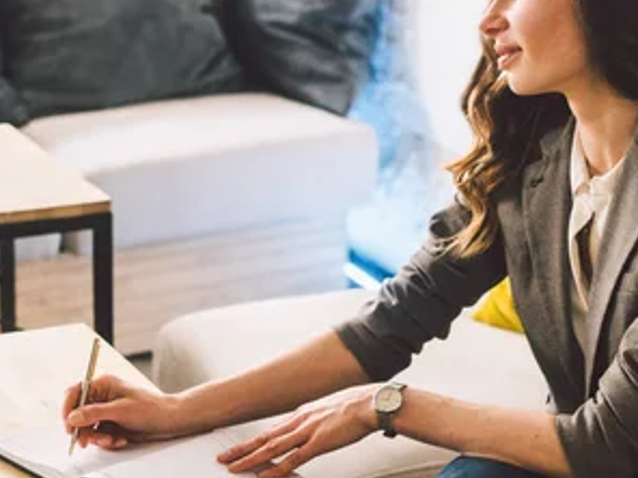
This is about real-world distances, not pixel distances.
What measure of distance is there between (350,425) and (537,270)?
271mm

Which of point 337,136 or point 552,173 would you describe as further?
point 337,136

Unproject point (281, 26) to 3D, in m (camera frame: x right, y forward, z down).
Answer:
(-0.08, 3.76, -0.46)

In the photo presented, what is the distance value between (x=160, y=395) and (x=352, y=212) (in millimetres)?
2229

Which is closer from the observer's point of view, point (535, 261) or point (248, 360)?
point (535, 261)

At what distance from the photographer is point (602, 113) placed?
1.76 metres

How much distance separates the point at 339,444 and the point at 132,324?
172cm

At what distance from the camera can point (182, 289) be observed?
3446mm

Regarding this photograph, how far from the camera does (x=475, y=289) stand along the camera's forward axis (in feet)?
6.31

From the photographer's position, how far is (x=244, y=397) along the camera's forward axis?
6.01 ft

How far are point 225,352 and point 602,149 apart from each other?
85cm

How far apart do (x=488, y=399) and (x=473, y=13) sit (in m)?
1.37

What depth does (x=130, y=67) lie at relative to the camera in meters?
3.71

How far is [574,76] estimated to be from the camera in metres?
1.73

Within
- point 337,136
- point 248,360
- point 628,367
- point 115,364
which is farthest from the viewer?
point 337,136

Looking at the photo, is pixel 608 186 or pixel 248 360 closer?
pixel 608 186

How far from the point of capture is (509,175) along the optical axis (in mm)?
1879

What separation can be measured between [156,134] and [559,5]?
187cm

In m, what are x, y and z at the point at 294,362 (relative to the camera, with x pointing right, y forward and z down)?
(-0.03, 1.88, 0.14)

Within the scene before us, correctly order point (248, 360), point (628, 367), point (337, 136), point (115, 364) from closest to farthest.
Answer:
point (628, 367), point (115, 364), point (248, 360), point (337, 136)

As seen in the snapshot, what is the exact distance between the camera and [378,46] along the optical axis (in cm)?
386

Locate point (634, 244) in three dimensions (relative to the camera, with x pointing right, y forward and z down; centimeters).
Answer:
(31, 169, 1)

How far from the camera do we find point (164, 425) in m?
1.78
